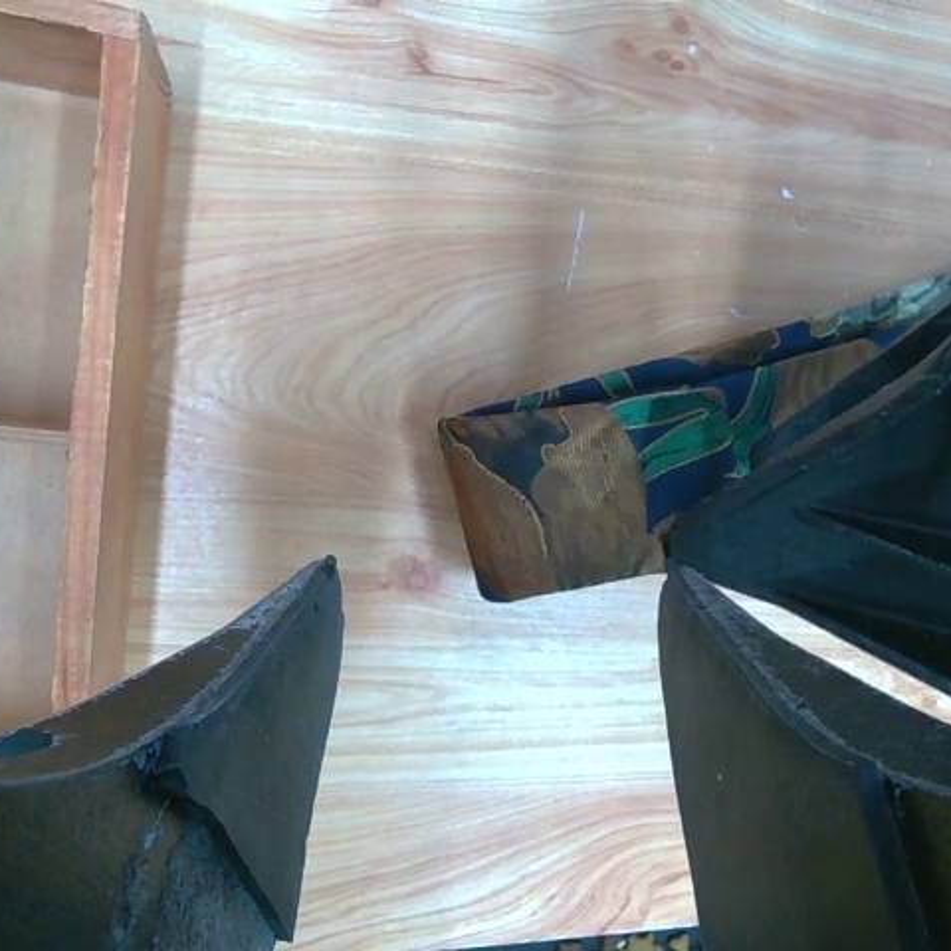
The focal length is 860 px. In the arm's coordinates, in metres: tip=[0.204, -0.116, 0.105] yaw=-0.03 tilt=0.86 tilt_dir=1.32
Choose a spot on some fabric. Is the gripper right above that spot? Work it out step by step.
Fabric: pixel (595, 456)
Spot straight below the gripper: (414, 525)
Offset right in the image ≈ 0.035 m
Offset up in the image ≈ 0.022 m
Image right, in the arm's axes = (cos(yaw), sin(yaw)) = (cos(-0.03), sin(-0.03)) = (1.000, -0.030)
Image up, in the arm's axes = (-sin(yaw), cos(yaw)) = (0.030, 1.000)
Move = offset right × image right + offset up × image up = 0.035 × (1.000, -0.030) + 0.022 × (0.030, 1.000) = (0.036, 0.021) m
Target = tip + move = (0.204, -0.116) + (0.036, 0.021) = (0.240, -0.095) m
Length of the move = √(0.036² + 0.021²) = 0.042 m
Lined up (within 0.02 m)? 0.042 ≥ 0.02, so no
